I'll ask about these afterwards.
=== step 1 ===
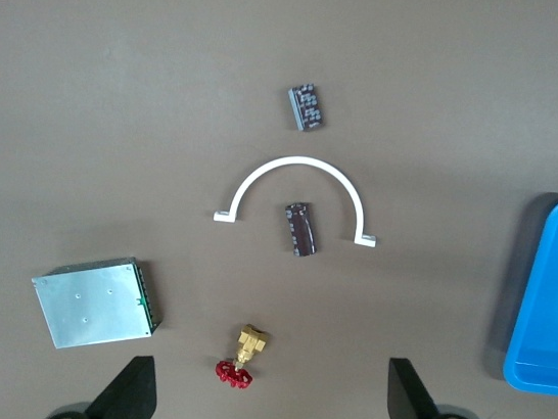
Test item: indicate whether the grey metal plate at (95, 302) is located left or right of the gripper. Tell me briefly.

Should be left.

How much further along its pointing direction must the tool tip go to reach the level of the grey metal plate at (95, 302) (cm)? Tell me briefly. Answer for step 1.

Approximately 32.1 cm.

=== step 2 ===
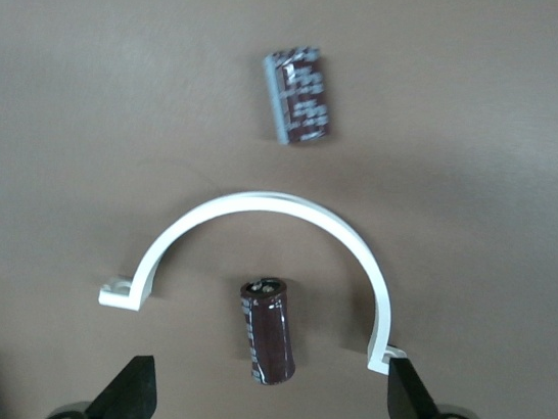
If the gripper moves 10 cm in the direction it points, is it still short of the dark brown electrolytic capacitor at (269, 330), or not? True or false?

false

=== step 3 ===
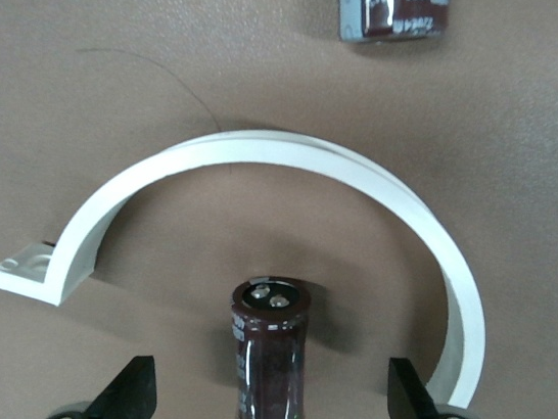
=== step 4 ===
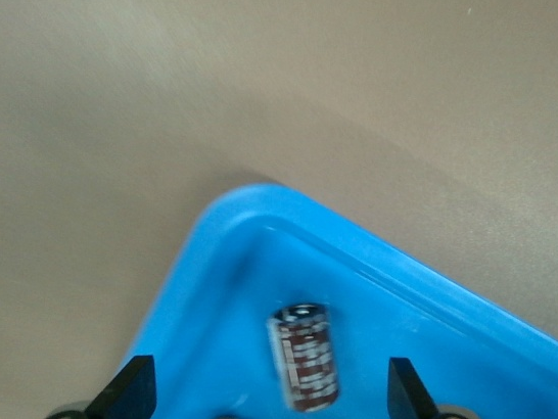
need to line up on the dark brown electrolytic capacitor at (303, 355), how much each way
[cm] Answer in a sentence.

I'd say 1.4 cm right and 0.1 cm up.

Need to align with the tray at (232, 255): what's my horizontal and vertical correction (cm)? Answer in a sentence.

Shift 2.2 cm left and 4.6 cm up.

